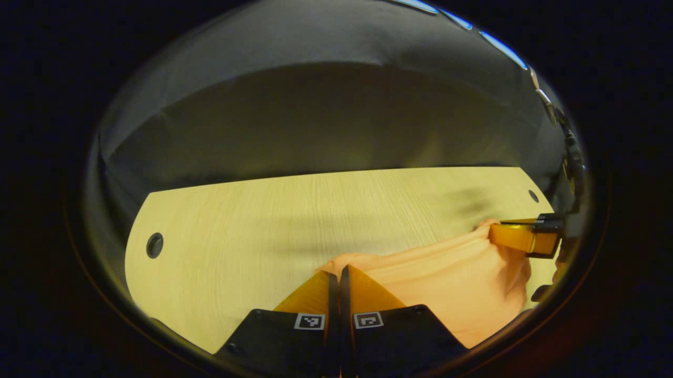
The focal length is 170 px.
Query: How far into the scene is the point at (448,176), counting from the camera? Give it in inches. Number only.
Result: 11.5
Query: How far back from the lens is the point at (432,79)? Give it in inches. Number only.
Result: 6.6
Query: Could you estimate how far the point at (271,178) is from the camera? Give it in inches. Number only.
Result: 10.6
